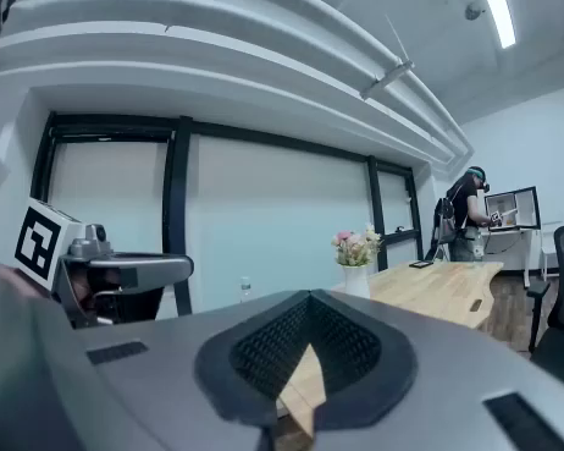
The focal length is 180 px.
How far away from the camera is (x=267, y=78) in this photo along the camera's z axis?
0.95 metres

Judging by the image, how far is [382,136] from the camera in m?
1.41

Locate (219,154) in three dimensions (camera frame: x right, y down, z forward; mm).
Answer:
(-434, -464, 1172)

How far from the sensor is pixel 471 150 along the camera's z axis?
71.39 inches

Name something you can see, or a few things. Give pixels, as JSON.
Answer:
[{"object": "person", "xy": [463, 214]}]

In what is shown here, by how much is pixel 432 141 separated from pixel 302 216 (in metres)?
2.04

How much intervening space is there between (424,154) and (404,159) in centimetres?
38.4

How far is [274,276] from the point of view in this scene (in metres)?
1.30

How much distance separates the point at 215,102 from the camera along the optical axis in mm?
877

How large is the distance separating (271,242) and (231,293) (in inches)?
16.88

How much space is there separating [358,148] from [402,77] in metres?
0.75

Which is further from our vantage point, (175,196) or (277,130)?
(277,130)

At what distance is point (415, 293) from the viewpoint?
731 mm

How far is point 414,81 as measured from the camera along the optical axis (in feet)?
2.68

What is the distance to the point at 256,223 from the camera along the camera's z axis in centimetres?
126.4

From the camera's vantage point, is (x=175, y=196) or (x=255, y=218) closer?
(x=175, y=196)

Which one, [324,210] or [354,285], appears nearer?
[354,285]

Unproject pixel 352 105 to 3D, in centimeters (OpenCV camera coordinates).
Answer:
(54.1, -95.2, 120.3)
